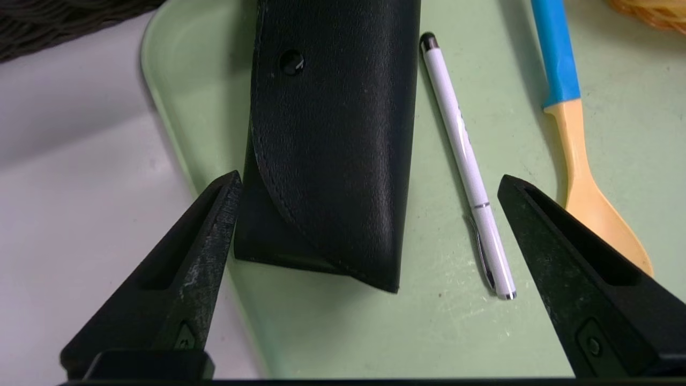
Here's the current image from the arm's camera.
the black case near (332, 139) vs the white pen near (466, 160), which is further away The white pen.
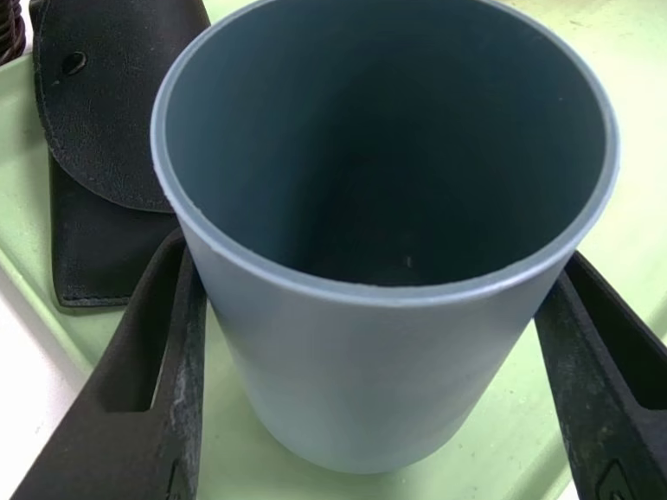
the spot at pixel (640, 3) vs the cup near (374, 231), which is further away The spot at pixel (640, 3).
